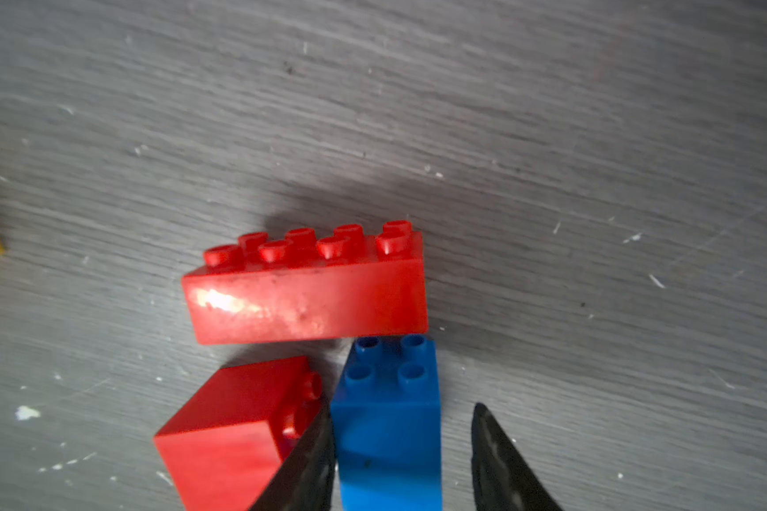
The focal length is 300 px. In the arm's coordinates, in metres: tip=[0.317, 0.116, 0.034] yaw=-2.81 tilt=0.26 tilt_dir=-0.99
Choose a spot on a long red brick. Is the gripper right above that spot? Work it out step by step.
Long red brick: at (308, 297)
Spot straight below the gripper: (411, 417)
Offset right in the image ≈ -0.027 m
Offset up in the image ≈ 0.041 m
Image right, in the arm's axes = (cos(yaw), sin(yaw)) = (cos(-2.81), sin(-2.81)) = (-0.946, -0.326)
Image up, in the arm's axes = (-sin(yaw), cos(yaw)) = (0.326, -0.946)
Move = offset right * image right + offset up * image up = -0.027 * (-0.946, -0.326) + 0.041 * (0.326, -0.946) = (0.039, -0.030) m
Goal = tip + move = (0.317, 0.116) + (0.039, -0.030) = (0.356, 0.086) m
Length of the move = sqrt(0.039^2 + (-0.030)^2) = 0.049 m
Lined up (within 0.02 m)? 0.049 >= 0.02, so no
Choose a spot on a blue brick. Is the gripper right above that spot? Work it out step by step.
Blue brick: at (388, 440)
Spot straight below the gripper: (411, 417)
Offset right in the image ≈ -0.005 m
Offset up in the image ≈ 0.008 m (as if seen from straight overhead; perspective puts the point's pixel below the landing spot)
Image right, in the arm's axes = (cos(yaw), sin(yaw)) = (cos(-2.81), sin(-2.81)) = (-0.946, -0.326)
Image up, in the arm's axes = (-sin(yaw), cos(yaw)) = (0.326, -0.946)
Move = offset right * image right + offset up * image up = -0.005 * (-0.946, -0.326) + 0.008 * (0.326, -0.946) = (0.007, -0.006) m
Goal = tip + move = (0.317, 0.116) + (0.007, -0.006) = (0.324, 0.110) m
Length of the move = sqrt(0.007^2 + (-0.006)^2) = 0.009 m
Lined up (within 0.02 m)? 0.009 < 0.02, so yes
